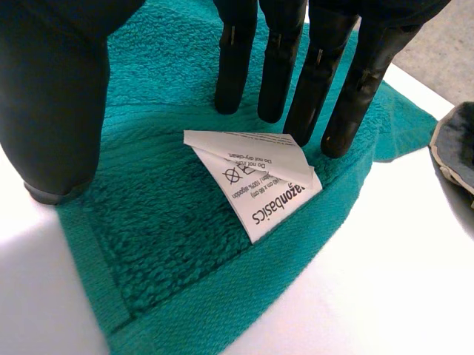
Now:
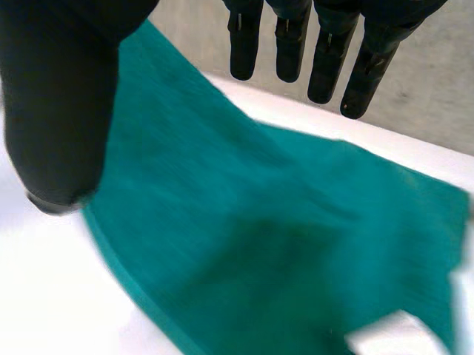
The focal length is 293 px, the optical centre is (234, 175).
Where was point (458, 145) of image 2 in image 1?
[449, 93]
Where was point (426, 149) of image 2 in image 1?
[416, 85]
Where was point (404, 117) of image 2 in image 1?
[408, 48]
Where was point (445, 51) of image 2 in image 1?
out of view
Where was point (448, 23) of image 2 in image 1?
out of view
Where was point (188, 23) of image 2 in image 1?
out of view
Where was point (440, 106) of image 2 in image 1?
[450, 43]
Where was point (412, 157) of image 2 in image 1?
[397, 83]
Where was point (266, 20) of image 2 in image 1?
out of view
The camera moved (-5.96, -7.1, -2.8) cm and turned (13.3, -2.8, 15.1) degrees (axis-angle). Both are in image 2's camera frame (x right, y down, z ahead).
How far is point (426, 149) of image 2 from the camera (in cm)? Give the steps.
In image 1: (416, 85)
Lens distortion: small
Corrected for the turn = (416, 85) rotated by (-13.3, 2.8, -15.1) degrees = (404, 109)
Disparity in y = 109 − 149 = -40 px
Pixels from centre = 109 − 175 = -66 px
Depth = (focal length × move down − pixels from centre × move ahead) ÷ disparity = (293 × (-7.1) − (-66) × (-2.8)) ÷ (-40) = (-2080.3 − 184.8) ÷ (-40) = -2265.1 ÷ (-40) = 56.6 cm
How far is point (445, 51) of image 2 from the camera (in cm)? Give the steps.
In image 1: out of view, so can't triangulate
Depth by eye ≈ 54.8 cm
